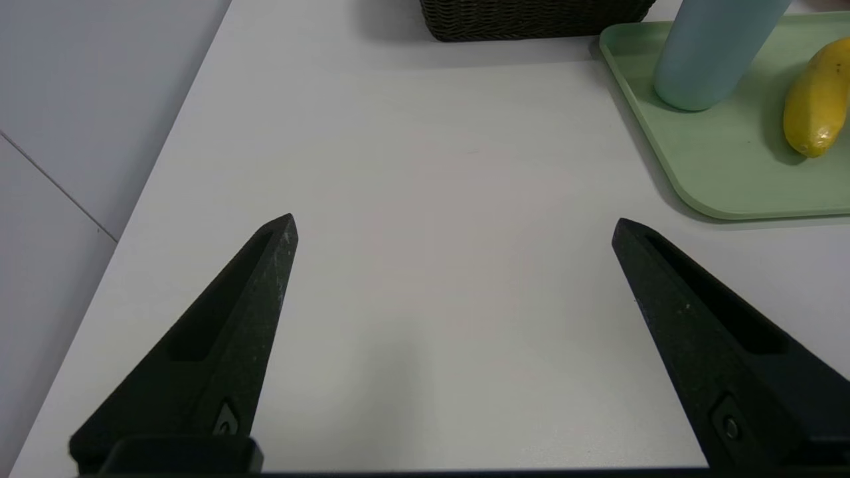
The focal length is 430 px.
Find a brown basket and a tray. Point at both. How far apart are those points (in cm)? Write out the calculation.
Brown basket: pixel (461, 20), depth ≈ 44.6 cm
Tray: pixel (742, 178), depth ≈ 33.5 cm
Difference in the image plane ≈ 27.9 cm
Depth difference = 44.6 - 33.5 = 11.1 cm
Total distance = √(difference in the image plane² + depth difference²) = √(27.9² + 11.1²) = 30.0 cm
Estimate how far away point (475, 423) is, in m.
0.238
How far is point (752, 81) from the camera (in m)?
0.406
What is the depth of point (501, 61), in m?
0.448
